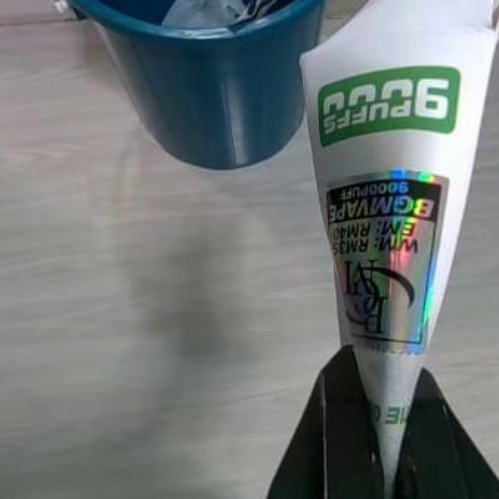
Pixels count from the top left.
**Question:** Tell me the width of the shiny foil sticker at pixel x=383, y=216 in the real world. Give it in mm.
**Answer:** approximately 13 millimeters

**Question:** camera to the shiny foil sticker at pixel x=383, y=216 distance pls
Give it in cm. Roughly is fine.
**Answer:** approximately 7 centimeters

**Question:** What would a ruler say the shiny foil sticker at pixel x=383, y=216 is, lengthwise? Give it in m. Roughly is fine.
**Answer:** approximately 0.02 meters

